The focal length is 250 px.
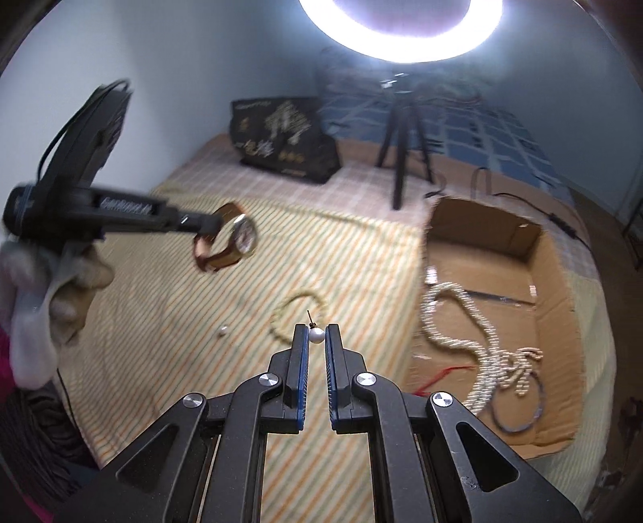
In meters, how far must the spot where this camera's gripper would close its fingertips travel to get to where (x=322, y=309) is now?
0.124

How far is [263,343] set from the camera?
0.782 ft

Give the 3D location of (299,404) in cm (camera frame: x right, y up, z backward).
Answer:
(-0.5, -4.3, -7.0)

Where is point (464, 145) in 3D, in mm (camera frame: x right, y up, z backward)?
(401, 330, -523)

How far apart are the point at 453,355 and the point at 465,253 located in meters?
0.136

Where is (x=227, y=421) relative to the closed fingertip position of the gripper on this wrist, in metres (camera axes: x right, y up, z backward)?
(-0.027, -0.008, 0.071)

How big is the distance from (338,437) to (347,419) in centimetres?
14.7

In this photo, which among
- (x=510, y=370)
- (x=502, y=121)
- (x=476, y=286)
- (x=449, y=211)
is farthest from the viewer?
(x=502, y=121)

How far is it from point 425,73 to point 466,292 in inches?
38.52

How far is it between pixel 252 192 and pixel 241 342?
0.272 meters

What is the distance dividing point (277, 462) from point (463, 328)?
217 mm

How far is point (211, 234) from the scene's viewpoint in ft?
0.622

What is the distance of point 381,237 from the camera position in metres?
0.305

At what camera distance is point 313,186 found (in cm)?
40.6

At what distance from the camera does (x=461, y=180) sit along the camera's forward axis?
38.6 cm

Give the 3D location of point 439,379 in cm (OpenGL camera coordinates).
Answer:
(11.0, -10.0, -18.7)

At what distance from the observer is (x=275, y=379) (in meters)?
0.079

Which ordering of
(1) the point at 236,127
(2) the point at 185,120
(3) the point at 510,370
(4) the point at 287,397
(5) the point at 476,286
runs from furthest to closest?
(2) the point at 185,120 > (1) the point at 236,127 > (5) the point at 476,286 > (3) the point at 510,370 > (4) the point at 287,397

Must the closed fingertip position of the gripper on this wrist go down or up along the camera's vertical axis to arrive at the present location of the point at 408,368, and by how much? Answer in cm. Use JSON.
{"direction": "down", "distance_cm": 5.6}

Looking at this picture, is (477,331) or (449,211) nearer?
(477,331)

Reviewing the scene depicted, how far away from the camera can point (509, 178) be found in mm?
389

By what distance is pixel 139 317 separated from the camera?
27.2 cm

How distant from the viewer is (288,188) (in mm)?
408

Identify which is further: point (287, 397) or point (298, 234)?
point (298, 234)

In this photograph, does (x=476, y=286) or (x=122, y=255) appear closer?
(x=476, y=286)

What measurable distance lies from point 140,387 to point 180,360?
0.230 ft

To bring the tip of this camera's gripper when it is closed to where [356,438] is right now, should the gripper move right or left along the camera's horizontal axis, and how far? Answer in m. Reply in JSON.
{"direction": "right", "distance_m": 0.033}
